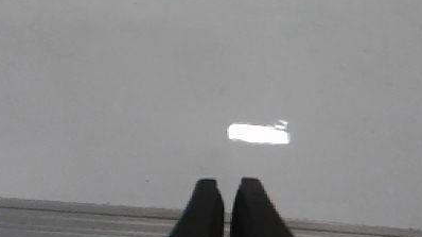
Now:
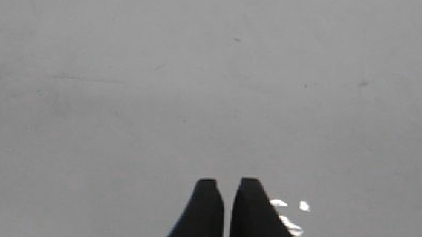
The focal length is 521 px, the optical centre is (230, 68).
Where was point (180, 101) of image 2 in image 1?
out of view
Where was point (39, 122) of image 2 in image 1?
out of view
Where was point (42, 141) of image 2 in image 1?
out of view
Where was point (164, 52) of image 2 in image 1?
out of view
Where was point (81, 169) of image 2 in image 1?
[23, 59]
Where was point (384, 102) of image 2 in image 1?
out of view
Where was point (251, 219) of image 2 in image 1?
on the gripper
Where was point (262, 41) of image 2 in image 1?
out of view
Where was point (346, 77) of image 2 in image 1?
out of view
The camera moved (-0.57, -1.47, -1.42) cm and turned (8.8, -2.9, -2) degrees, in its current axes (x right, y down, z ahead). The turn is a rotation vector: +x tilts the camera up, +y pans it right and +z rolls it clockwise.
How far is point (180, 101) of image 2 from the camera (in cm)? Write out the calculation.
Same point in image 1: out of view, so can't triangulate
Depth ≈ 19.1 cm
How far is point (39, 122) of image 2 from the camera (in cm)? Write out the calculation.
Same point in image 1: out of view, so can't triangulate
Depth ≈ 19.0 cm
